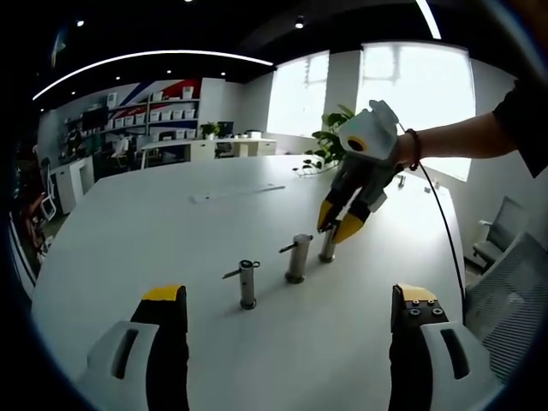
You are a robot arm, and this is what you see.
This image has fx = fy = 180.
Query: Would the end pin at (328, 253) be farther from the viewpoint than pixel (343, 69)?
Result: No
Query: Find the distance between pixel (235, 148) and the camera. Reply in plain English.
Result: The camera is separated from pixel (235, 148) by 12.5 feet.
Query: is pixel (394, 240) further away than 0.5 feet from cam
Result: Yes
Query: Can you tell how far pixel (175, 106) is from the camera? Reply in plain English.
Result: The depth of pixel (175, 106) is 12.0 feet.
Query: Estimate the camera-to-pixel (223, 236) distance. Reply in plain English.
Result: Measured from the camera, pixel (223, 236) is 1.0 feet away.
